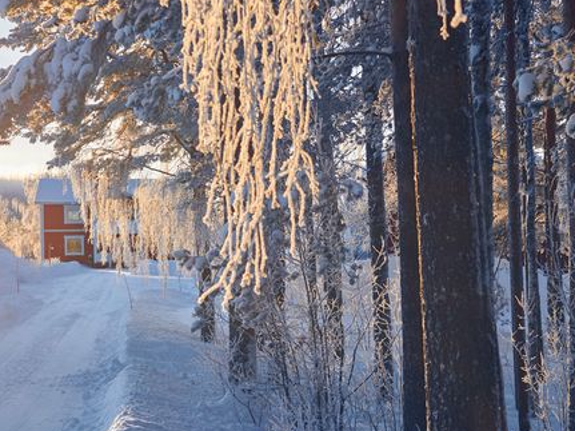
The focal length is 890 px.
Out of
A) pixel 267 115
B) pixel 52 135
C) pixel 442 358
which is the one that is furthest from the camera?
pixel 52 135

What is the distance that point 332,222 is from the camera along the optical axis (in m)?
13.8

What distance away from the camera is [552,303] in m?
11.6

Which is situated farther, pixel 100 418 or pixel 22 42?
pixel 22 42

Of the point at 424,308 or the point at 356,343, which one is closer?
the point at 424,308

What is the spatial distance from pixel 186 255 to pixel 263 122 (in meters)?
12.8

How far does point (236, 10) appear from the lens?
5.12 meters

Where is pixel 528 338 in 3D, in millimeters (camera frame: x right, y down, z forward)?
(3344, 1703, 11893)

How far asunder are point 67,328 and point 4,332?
1.66 meters

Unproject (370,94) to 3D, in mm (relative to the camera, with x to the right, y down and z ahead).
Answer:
(1437, -2064, 15096)

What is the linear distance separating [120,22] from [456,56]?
963 centimetres

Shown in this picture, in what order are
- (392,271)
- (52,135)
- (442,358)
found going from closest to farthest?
(442,358) < (52,135) < (392,271)

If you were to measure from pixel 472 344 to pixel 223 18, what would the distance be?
9.07ft

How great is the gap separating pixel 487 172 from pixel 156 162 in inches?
424

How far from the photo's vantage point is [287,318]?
45.3ft

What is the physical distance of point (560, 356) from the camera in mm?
10370

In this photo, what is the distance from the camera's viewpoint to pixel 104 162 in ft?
63.5

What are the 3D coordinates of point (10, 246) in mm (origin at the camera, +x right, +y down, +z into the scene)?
(-20621, 2387, 71328)

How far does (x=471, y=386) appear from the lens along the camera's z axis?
6.09 meters

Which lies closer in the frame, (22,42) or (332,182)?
(332,182)

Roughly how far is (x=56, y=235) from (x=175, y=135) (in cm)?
5859

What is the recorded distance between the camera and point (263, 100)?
470cm

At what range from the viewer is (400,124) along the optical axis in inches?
431
